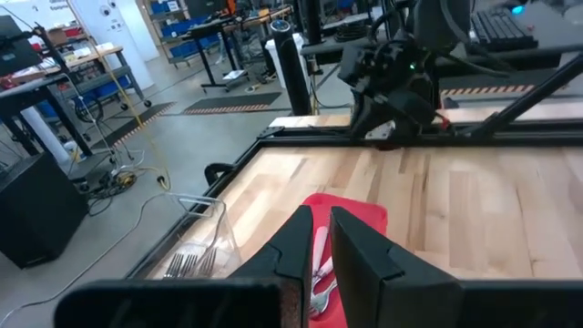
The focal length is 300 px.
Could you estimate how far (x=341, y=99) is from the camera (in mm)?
3248

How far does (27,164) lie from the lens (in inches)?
80.06

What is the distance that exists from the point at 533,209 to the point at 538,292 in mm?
497

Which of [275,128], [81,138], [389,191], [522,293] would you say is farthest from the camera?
[81,138]

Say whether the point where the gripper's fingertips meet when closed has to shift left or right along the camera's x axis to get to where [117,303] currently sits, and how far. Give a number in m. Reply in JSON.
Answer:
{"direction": "left", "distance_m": 0.031}

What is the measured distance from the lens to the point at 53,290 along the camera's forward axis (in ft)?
5.77

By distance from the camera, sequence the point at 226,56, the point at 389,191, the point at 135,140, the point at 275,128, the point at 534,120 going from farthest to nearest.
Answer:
the point at 226,56, the point at 135,140, the point at 275,128, the point at 534,120, the point at 389,191

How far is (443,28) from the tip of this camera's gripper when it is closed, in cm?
33.2

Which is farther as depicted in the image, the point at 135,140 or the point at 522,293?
the point at 135,140

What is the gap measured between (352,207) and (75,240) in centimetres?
245.3

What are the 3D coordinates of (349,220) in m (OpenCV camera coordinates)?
(0.017, 0.017, 0.092)

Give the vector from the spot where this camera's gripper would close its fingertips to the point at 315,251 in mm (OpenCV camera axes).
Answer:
(22, 106, 324)

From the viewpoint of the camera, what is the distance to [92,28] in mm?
4559

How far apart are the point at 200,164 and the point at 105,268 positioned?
117.3 cm

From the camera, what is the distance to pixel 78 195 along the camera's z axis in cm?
237.8

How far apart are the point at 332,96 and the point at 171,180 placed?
1.96 meters

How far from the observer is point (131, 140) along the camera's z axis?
3.63 meters

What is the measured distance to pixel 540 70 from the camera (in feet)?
2.52

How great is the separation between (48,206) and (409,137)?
95.91 inches

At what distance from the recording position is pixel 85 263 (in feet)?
6.24

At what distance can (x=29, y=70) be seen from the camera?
2751 mm

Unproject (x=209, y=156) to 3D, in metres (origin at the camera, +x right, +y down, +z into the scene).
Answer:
(-0.806, -0.100, 2.830)

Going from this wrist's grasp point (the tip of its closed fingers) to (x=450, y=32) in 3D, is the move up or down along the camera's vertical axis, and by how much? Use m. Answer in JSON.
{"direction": "up", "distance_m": 0.174}

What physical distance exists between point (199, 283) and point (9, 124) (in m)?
3.45

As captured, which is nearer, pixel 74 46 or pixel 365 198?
pixel 365 198

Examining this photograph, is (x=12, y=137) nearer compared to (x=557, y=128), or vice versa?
(x=557, y=128)

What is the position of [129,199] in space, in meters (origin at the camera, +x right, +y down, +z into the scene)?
(-1.384, 0.281, 2.472)
